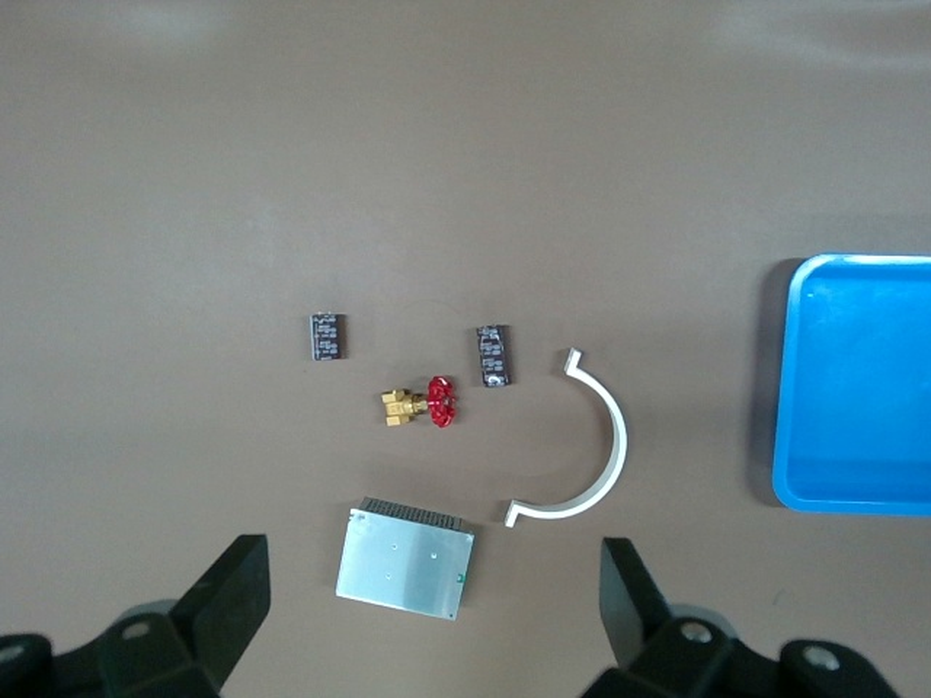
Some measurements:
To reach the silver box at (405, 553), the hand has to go left.
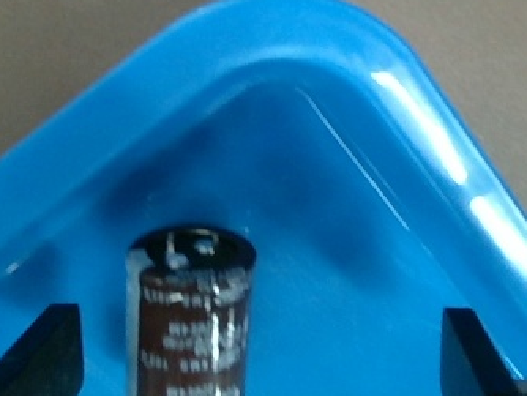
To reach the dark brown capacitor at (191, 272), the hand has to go left.
